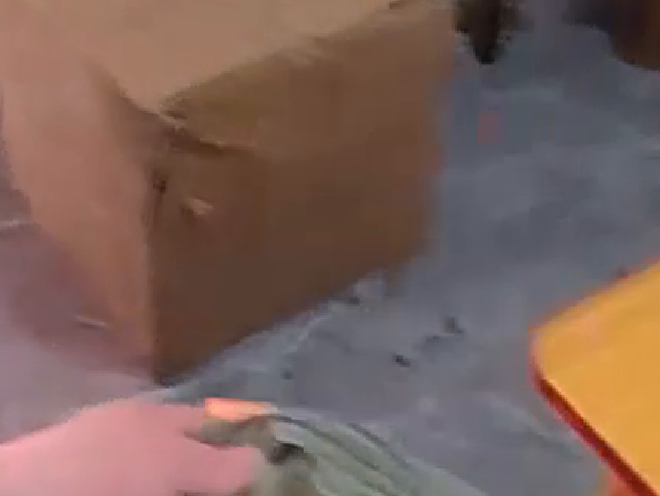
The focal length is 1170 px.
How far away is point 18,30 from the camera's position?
1.677m

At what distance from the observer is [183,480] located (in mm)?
459

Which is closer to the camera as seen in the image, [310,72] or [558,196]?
[310,72]

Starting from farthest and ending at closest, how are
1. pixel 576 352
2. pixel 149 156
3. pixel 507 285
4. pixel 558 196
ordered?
pixel 558 196
pixel 507 285
pixel 149 156
pixel 576 352

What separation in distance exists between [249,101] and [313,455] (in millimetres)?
1148

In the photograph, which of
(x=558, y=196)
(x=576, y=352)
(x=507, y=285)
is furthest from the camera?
(x=558, y=196)

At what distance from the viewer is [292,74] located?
1.561 m

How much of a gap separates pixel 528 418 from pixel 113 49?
2.656ft

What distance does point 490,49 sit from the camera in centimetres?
222.6

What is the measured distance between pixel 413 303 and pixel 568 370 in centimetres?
93.8

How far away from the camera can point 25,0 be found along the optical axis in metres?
1.613

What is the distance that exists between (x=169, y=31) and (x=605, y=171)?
2.916ft

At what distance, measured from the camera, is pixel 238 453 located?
48.7 centimetres

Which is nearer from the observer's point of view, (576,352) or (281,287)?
(576,352)

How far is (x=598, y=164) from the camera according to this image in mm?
2048

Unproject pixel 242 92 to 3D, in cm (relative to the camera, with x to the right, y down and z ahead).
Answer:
(-11.8, -21.0, 159.2)

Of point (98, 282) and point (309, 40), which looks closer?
point (309, 40)

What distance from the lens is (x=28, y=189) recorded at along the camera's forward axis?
6.480 ft

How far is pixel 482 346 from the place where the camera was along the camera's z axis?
5.961 feet

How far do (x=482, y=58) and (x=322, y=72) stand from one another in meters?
0.763

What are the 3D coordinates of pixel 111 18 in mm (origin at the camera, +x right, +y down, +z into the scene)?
(-283, -298, 1544)

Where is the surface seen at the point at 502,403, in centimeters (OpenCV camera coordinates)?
(26.6, 24.0, 178.9)

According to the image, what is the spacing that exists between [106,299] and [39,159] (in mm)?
254
